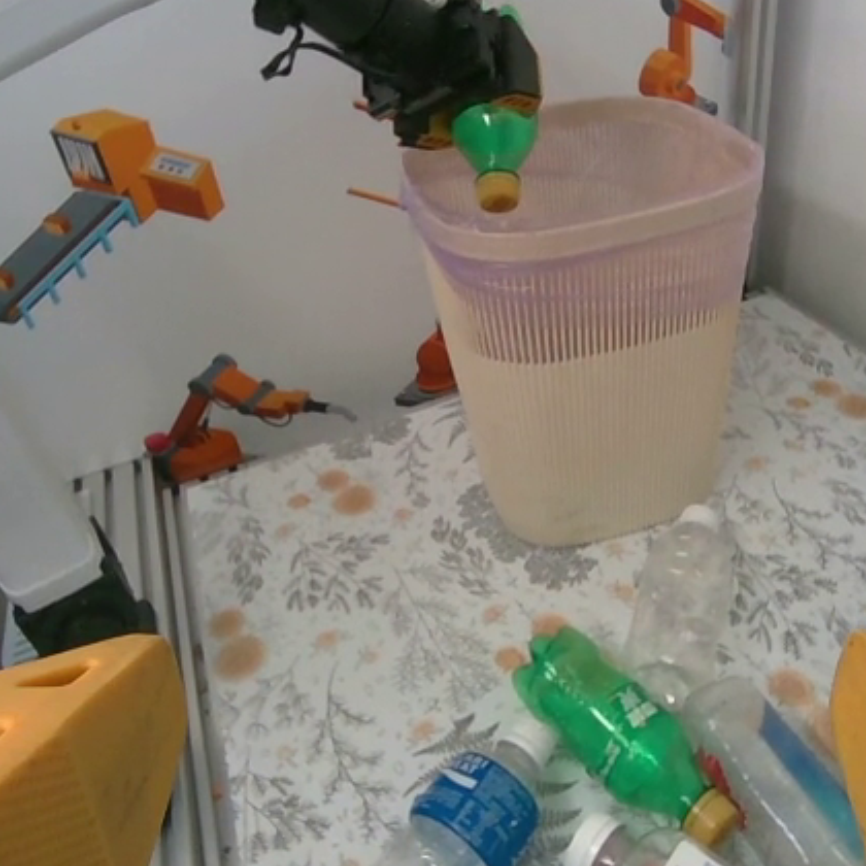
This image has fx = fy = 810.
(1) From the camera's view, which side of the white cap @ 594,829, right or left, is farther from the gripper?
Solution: Right
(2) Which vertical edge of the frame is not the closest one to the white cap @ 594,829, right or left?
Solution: Left
